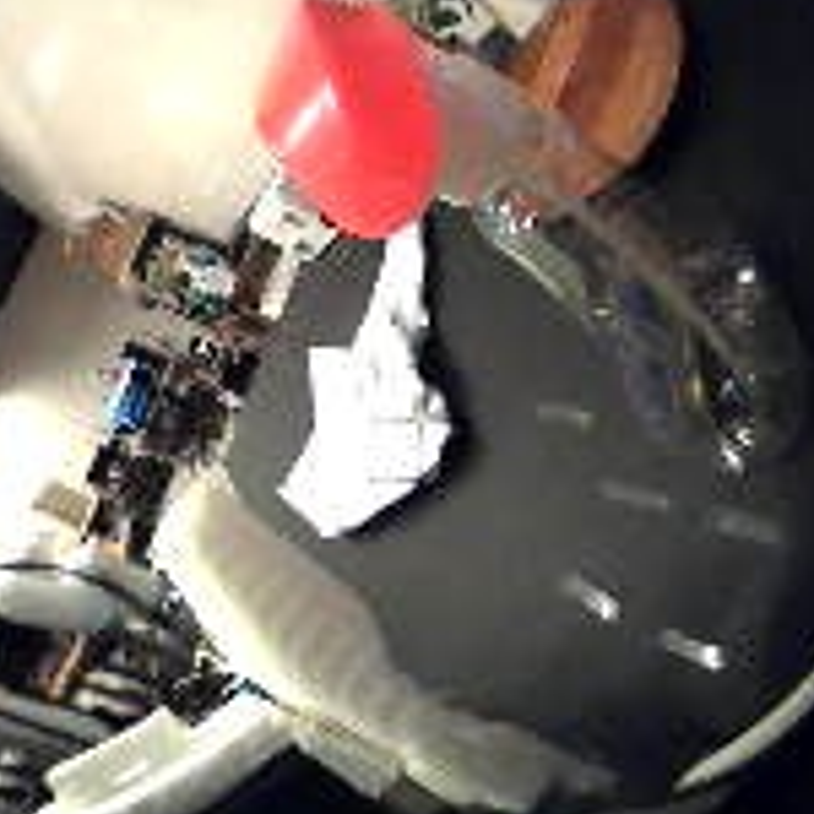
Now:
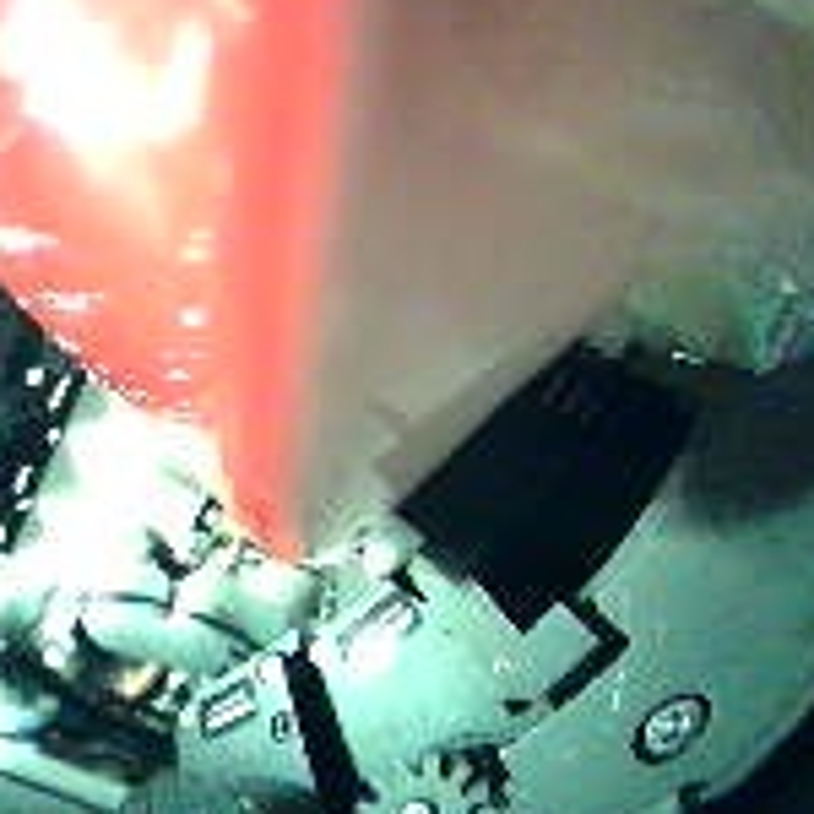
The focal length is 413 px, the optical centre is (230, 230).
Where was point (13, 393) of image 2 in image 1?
out of view
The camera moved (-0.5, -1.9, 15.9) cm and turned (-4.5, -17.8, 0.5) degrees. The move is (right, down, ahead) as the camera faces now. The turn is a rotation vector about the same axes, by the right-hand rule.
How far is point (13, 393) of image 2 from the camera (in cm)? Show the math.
In image 1: out of view, so can't triangulate
Estimated depth: about 450.8 cm
